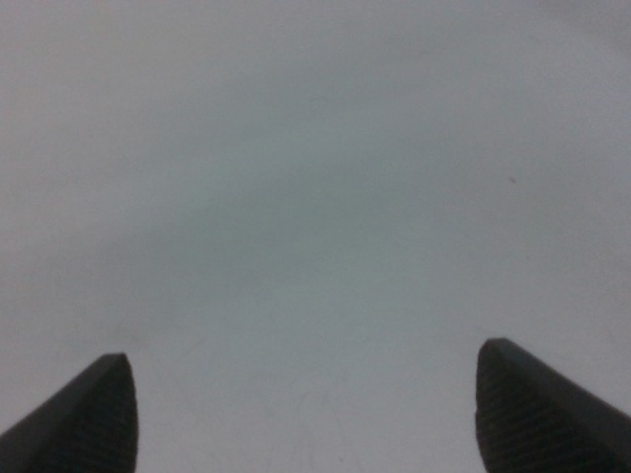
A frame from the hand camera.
distance from point column 597, row 239 to point column 352, row 142 (centimeters) = 18.9
nearer item, point column 330, row 361 vs point column 66, row 101 = point column 330, row 361
foreground pick, point column 479, row 263 vs point column 523, row 172 = point column 479, row 263
